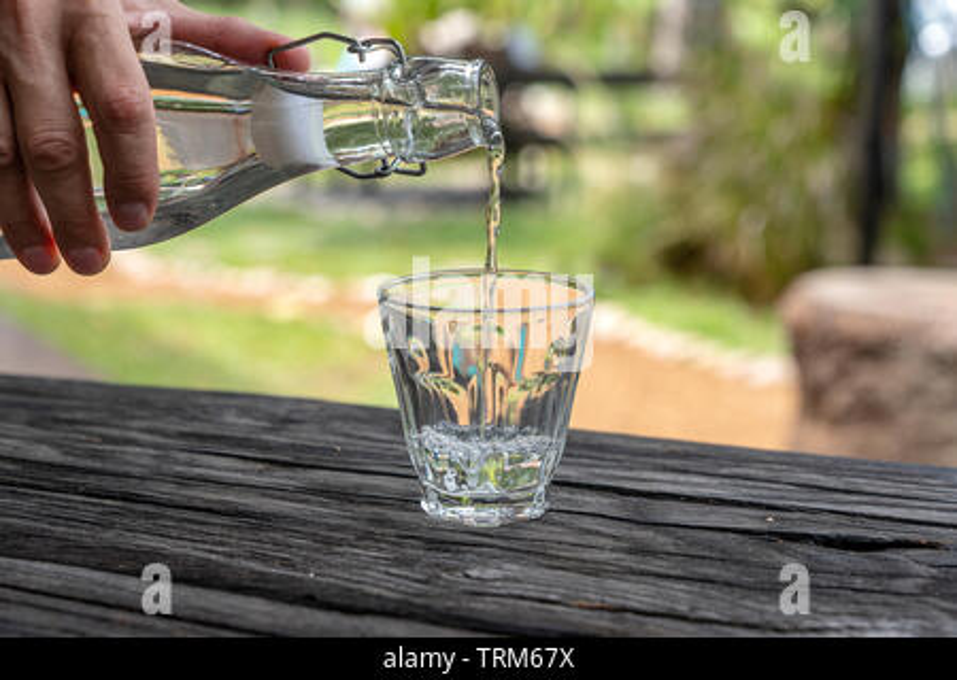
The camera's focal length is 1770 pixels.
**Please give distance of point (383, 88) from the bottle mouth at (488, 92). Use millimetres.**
Just about 42 mm.

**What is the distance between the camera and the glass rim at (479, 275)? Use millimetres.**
Close to 679 mm.

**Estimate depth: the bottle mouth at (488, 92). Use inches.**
I'd say 28.0 in.

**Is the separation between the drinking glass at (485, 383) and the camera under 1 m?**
Yes

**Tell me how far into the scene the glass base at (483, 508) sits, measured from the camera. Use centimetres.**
Its depth is about 64.4 cm.

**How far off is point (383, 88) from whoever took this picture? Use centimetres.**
71.3 cm, roughly.

